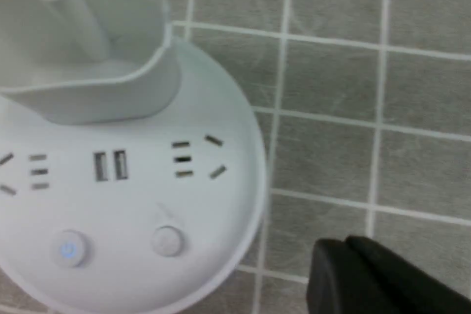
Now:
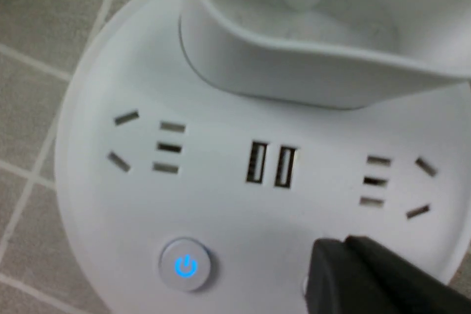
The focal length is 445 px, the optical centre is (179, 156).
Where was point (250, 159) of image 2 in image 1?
[96, 165]
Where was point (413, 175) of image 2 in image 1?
[206, 148]
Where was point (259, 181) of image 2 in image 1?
[106, 179]
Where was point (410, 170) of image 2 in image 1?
[204, 145]
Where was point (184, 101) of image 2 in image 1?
[41, 139]
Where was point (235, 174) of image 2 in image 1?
[88, 178]
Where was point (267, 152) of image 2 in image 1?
[106, 158]
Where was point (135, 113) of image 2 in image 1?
[11, 154]
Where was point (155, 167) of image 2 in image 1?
[33, 187]
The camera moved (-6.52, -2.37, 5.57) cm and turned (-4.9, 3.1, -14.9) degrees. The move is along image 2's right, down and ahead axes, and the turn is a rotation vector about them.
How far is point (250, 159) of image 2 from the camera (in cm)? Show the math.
In image 1: (96, 165)
Lens distortion: small
Without the rotation = (96, 165) rotated by (4.9, -3.1, 14.9) degrees = (76, 102)
Shift in x = 76 - 250 = -174 px
Pixels from centre = 76 - 179 = -103 px
Depth = (focal length * move right - pixels from centre * move ahead) / shift = (445 * (-6.52) - (-103) * 5.57) / (-174) = (-2901.4 - (-573.71)) / (-174) = -2327.69 / (-174) = 13.4 cm
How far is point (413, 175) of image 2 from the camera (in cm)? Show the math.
In image 1: (206, 148)
Lens distortion: small
Without the rotation = (206, 148) rotated by (4.9, -3.1, 14.9) degrees = (188, 114)
Shift in x = 188 - 413 = -225 px
Pixels from centre = 188 - 179 = 9 px
Depth = (focal length * move right - pixels from centre * move ahead) / shift = (445 * (-6.52) - 9 * 5.57) / (-225) = (-2901.4 - 50.13) / (-225) = -2951.53 / (-225) = 13.1 cm
